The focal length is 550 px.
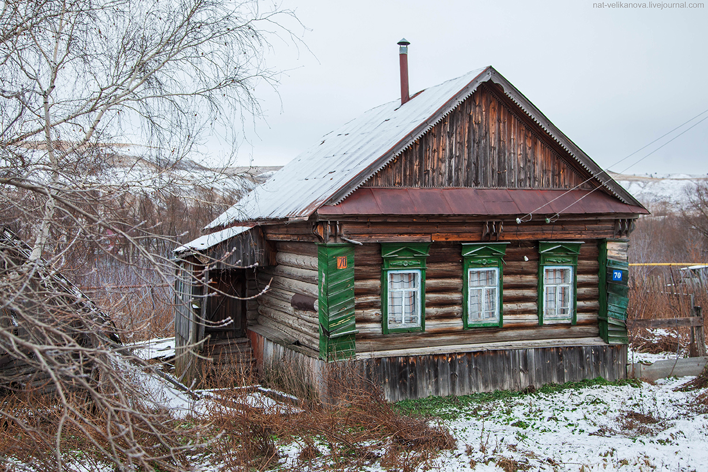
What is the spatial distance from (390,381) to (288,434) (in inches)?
118

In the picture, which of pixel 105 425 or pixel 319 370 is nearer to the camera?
pixel 105 425

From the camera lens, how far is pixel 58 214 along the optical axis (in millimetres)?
7066

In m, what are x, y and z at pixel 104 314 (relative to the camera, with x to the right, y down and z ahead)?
(-2.89, 0.91, 6.31)

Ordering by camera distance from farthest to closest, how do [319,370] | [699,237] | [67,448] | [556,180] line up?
[699,237], [556,180], [319,370], [67,448]

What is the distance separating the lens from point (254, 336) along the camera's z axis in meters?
11.7

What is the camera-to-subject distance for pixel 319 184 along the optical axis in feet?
33.3

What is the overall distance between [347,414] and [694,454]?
448 centimetres

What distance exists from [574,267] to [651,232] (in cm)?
3830

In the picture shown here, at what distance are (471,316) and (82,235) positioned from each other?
694 cm

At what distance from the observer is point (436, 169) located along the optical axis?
31.7ft

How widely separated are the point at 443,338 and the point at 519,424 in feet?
6.68

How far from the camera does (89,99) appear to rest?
7020 mm

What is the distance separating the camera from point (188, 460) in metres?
6.26

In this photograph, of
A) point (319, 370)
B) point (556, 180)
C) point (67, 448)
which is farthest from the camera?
point (556, 180)

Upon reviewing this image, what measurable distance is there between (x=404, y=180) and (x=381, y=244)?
1.19 meters

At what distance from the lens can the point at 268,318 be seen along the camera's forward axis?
38.1 feet

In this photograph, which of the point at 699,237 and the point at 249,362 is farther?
the point at 699,237

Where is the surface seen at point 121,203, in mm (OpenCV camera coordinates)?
(-2599, -362, 6113)

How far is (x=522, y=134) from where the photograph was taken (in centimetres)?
1027

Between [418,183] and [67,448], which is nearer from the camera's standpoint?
[67,448]

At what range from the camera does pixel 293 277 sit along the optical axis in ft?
33.9

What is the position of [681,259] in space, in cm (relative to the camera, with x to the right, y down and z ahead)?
(2248, 158, 3744)
